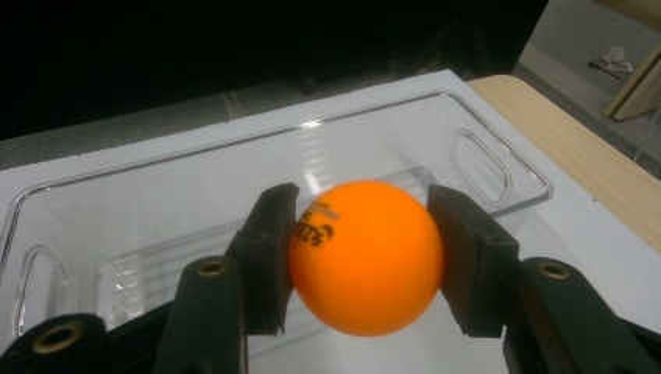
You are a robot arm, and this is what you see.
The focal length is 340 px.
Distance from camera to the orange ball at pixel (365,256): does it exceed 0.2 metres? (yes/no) no
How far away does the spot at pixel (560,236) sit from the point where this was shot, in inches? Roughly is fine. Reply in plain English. From the viewpoint of this photo, the spot at pixel (560,236) is 10 inches away.
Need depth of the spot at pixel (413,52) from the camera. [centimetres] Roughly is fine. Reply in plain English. The spot at pixel (413,52) has a depth from the camera of 135 centimetres.
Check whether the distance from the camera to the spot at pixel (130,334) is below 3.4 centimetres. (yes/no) no
